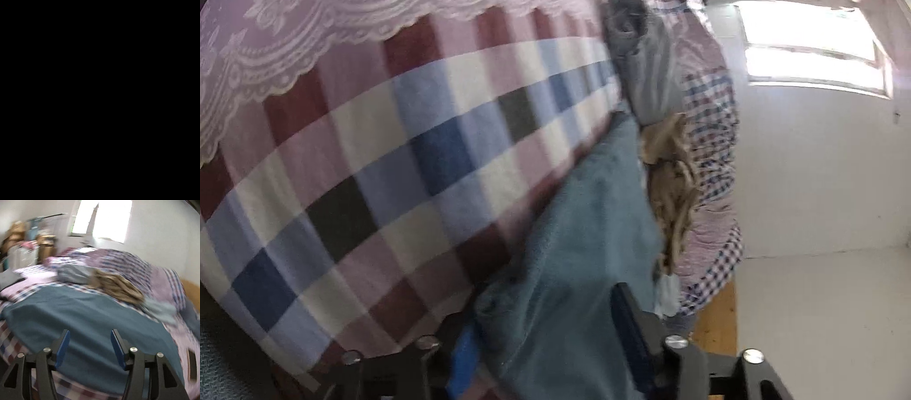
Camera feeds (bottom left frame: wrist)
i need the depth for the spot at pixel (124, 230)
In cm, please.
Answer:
The depth is 120.5 cm.
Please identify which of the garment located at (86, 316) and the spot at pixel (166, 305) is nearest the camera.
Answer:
the garment located at (86, 316)
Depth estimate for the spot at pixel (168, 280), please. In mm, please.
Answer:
Approximately 752 mm.
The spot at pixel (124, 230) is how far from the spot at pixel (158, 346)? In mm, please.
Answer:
Best guess: 1623 mm.
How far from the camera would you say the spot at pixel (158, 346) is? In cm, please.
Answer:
Roughly 22.7 cm.
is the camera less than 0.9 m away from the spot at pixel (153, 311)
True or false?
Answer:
True.
